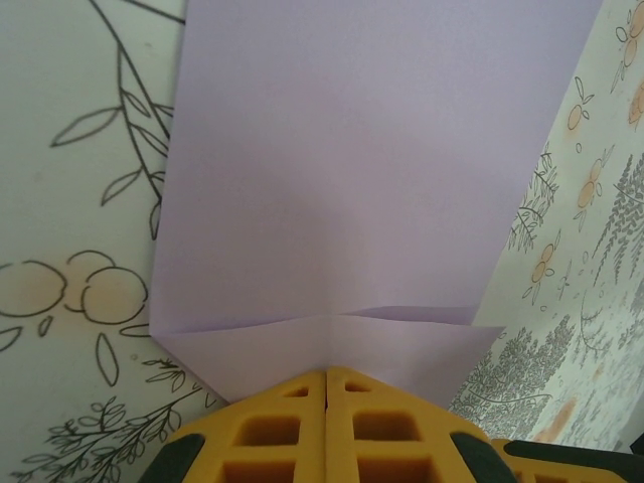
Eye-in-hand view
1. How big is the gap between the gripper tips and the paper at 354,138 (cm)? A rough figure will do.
6cm.
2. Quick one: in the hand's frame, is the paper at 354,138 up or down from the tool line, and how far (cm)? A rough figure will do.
Up: 6cm.
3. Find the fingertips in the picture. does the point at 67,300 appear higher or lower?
Higher.
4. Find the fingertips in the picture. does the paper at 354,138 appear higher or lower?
Higher.
